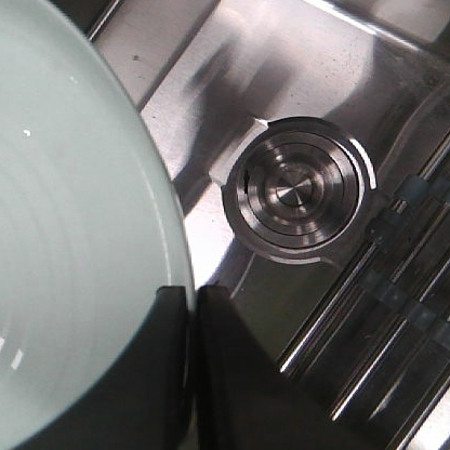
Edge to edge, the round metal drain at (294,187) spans 12.2 cm.
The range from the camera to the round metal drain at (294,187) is 44.7 cm.
